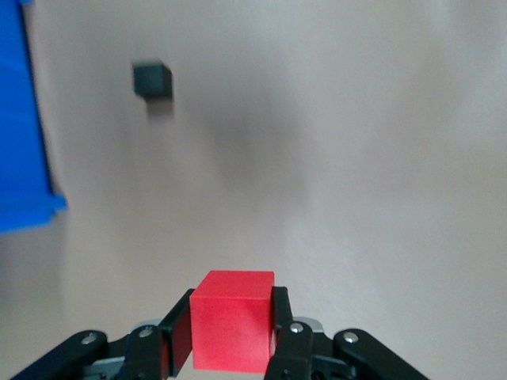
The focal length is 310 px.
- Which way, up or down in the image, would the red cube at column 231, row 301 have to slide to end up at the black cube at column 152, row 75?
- Up
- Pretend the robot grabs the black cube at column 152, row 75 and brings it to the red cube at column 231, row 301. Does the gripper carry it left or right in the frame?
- Right
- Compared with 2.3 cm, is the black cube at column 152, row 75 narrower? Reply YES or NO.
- NO
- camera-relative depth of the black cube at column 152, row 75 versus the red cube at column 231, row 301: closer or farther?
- Farther
